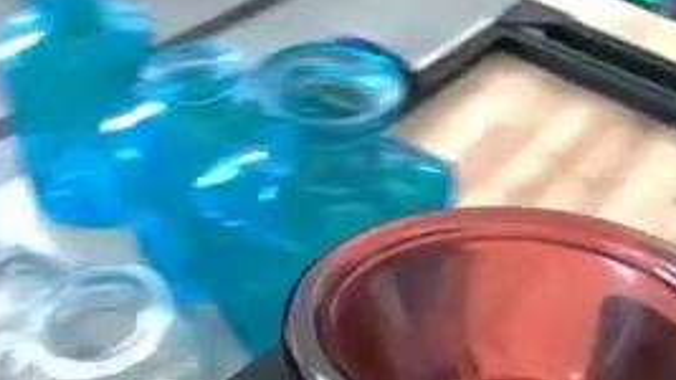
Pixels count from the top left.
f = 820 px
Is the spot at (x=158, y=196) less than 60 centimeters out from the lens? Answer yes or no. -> Yes.
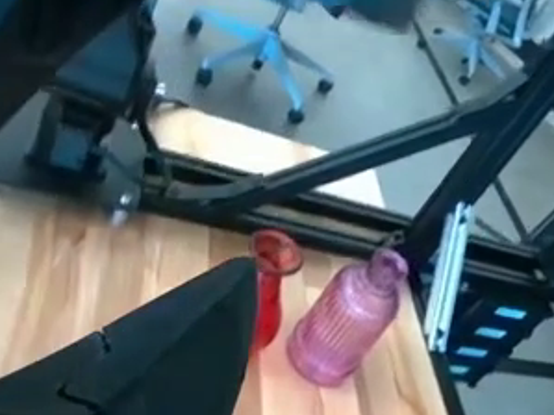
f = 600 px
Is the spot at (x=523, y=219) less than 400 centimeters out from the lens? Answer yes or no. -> Yes.
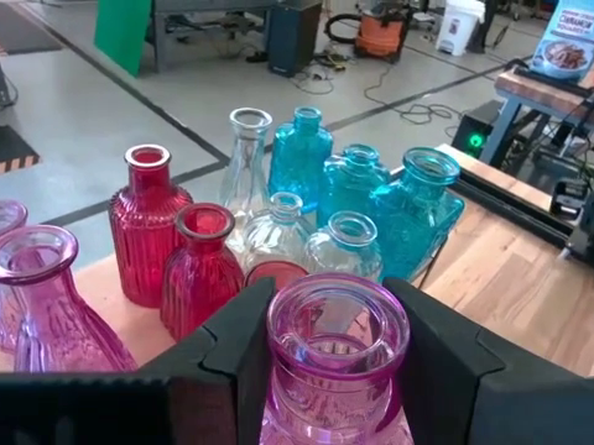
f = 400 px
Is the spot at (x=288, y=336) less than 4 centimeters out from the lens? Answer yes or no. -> No.
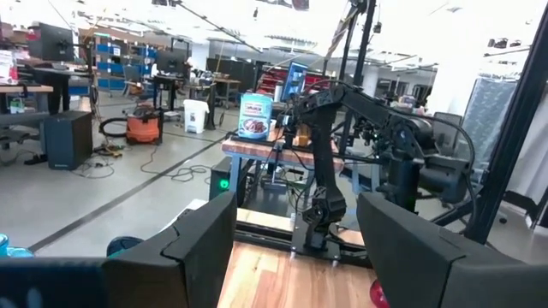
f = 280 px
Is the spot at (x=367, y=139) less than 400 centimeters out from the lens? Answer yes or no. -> Yes.
